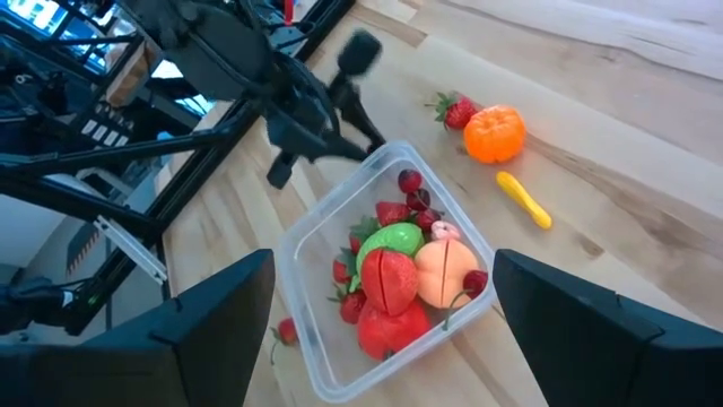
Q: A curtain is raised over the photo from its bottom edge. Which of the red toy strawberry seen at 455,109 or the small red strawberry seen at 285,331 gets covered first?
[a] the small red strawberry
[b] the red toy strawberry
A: [a]
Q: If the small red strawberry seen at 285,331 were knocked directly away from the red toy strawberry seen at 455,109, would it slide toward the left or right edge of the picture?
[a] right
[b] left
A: [b]
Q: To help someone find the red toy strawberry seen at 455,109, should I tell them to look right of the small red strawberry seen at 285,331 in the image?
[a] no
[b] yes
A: [b]
